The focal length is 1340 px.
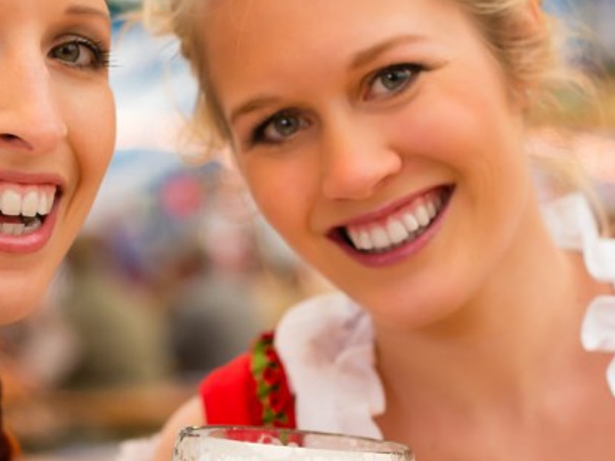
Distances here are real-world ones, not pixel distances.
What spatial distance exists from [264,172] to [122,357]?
4.38 meters

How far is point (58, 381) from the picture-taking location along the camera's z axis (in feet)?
18.8

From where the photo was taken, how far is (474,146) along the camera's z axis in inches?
54.6

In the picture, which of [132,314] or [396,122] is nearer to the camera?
[396,122]

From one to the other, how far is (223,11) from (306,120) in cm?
16

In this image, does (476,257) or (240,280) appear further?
(240,280)

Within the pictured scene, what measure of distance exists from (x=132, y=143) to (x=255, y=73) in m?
10.6

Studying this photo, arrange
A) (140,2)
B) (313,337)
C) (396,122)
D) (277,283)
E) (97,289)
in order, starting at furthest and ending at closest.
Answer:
1. (277,283)
2. (97,289)
3. (140,2)
4. (313,337)
5. (396,122)

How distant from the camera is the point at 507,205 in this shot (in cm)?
143

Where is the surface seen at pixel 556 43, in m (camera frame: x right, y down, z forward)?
(0.31, -0.23, 1.65)

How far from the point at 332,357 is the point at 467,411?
0.59 feet

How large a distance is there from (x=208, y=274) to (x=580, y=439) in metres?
4.53

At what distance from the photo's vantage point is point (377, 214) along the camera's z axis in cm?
137

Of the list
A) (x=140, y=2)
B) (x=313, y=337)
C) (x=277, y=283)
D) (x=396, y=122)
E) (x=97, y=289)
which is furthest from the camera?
(x=277, y=283)

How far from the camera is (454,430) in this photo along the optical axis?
1553 millimetres

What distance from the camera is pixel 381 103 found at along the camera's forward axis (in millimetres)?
1368

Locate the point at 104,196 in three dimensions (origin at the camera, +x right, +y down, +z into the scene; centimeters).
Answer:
(-210, -35, 1374)

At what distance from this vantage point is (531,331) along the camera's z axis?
1.55m

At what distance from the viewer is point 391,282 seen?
1.39m

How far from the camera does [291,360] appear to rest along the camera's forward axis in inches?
62.7

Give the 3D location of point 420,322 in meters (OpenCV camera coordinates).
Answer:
(0.12, 0.10, 1.39)

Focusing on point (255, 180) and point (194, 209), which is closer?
point (255, 180)

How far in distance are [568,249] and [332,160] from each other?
45 cm
